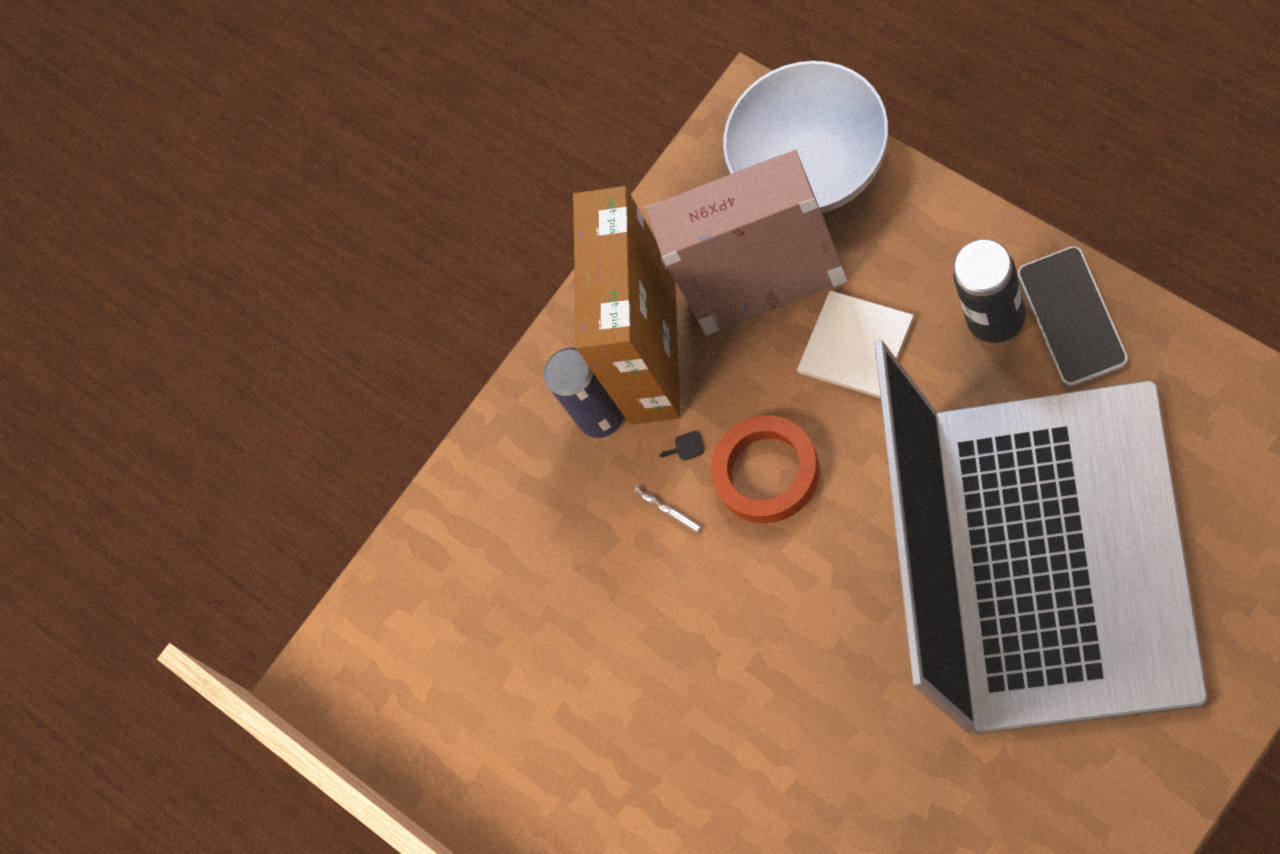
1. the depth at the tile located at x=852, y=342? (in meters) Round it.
2.4 m
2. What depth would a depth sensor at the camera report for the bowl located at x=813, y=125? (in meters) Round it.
2.5 m
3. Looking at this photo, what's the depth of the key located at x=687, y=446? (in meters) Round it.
2.4 m
